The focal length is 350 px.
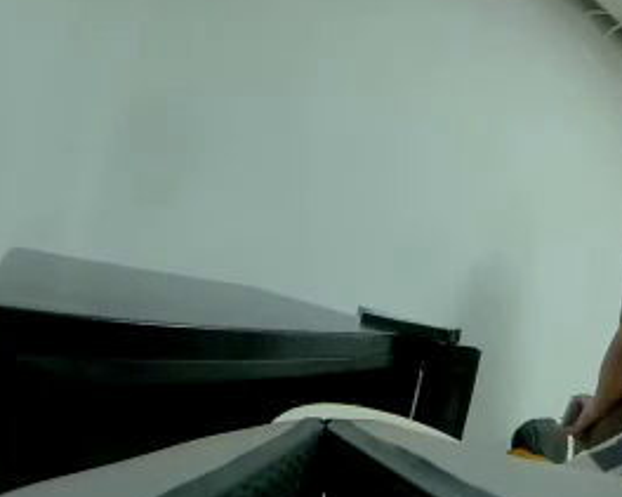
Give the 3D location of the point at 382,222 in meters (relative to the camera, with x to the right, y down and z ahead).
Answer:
(0.219, -0.079, 1.069)

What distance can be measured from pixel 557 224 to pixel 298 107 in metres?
1.152

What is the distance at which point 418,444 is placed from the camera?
0.089 m

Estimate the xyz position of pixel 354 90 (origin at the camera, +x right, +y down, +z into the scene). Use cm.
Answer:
(13.1, -47.9, 101.9)

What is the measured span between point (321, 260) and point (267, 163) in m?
0.311

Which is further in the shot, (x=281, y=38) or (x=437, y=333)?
(x=281, y=38)

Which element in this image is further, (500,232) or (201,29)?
(500,232)

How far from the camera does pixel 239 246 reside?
3.080ft

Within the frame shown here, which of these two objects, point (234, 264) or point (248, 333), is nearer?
point (248, 333)

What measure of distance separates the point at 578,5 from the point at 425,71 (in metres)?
1.219

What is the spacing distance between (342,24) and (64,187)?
91.9 cm

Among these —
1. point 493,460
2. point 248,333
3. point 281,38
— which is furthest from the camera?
point 281,38

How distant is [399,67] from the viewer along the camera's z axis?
3.483ft

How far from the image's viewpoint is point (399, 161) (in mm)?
1075

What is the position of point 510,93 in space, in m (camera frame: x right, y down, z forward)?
(0.770, -0.606, 1.206)

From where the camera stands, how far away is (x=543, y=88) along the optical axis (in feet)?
4.131

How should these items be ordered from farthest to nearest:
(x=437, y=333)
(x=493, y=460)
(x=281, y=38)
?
(x=281, y=38)
(x=437, y=333)
(x=493, y=460)

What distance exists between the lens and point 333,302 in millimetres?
1031

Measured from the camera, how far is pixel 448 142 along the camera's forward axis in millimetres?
1128

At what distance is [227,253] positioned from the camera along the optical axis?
92.9 cm

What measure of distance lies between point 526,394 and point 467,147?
3.408ft

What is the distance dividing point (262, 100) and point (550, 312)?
4.503ft

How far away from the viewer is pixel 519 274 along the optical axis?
1.250 metres
